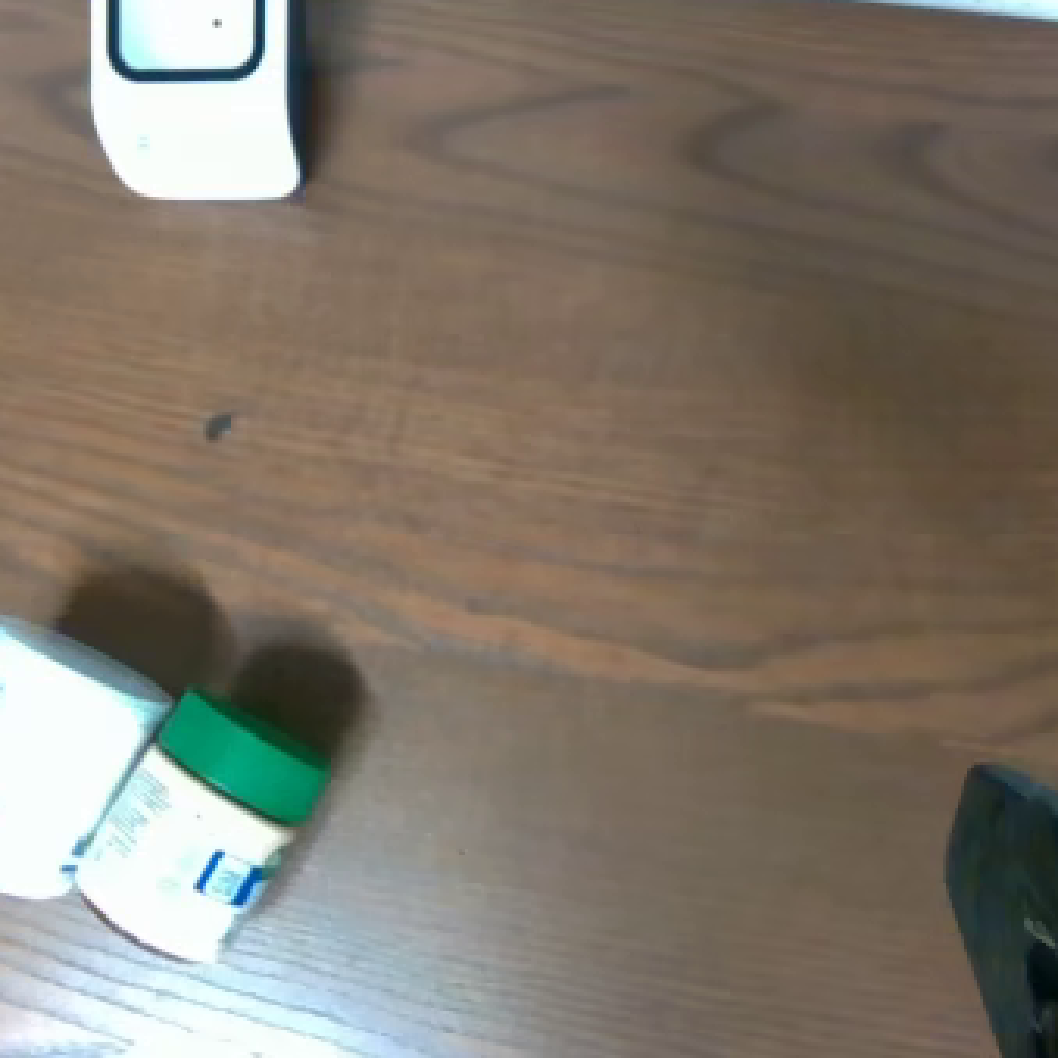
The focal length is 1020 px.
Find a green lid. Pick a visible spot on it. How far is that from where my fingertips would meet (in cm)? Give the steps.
Where the fingertips would meet: at (419, 864), depth: about 9.5 cm
Green lid: at (220, 744), depth: about 37.9 cm
Ahead = object depth - fingertip depth = 37.9 - 9.5 = 28.4 cm
Right of the fingertips: about -7.5 cm
Down from the fingertips: about 6.0 cm
Distance = sqrt(ahead^2 + right^2 + down^2) = sqrt(28.4^2 + (-7.5)^2 + 6.0^2) = 30.0 cm
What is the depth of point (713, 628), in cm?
43.0
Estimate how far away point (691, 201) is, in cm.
47.8
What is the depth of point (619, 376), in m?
0.460
